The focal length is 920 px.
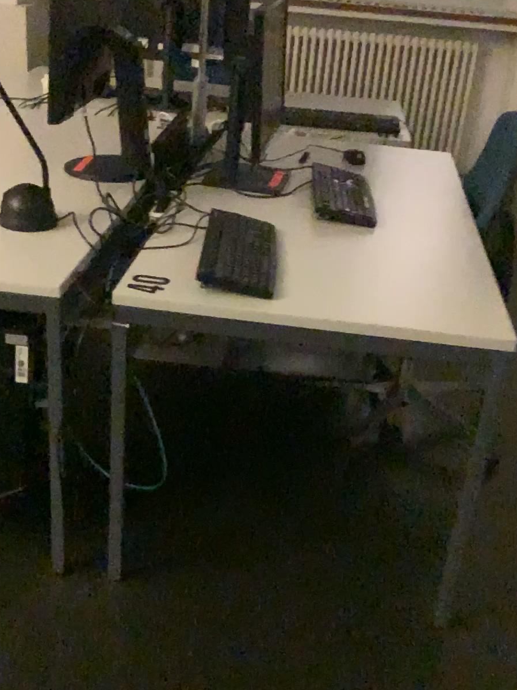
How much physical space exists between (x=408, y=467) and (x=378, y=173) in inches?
37.2

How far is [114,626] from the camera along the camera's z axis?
200 cm

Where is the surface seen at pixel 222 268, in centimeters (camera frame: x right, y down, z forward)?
(-8, -16, 199)

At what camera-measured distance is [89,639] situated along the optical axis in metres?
1.96

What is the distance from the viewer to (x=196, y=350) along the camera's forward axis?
311 cm

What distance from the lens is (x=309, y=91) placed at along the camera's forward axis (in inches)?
184

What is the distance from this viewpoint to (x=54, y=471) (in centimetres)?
202

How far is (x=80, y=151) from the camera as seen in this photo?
2848 millimetres

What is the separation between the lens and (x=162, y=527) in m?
2.37

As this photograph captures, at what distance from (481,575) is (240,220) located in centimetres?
107

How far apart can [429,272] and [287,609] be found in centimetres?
84

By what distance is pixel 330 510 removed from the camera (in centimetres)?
251

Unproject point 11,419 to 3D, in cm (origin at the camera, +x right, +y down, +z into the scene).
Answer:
(-56, 17, 206)

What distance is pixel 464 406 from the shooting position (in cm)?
289

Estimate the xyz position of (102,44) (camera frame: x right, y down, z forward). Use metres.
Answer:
(-0.40, -0.77, 2.37)

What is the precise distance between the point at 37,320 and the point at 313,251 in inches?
26.8

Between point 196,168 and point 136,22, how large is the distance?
1.01m
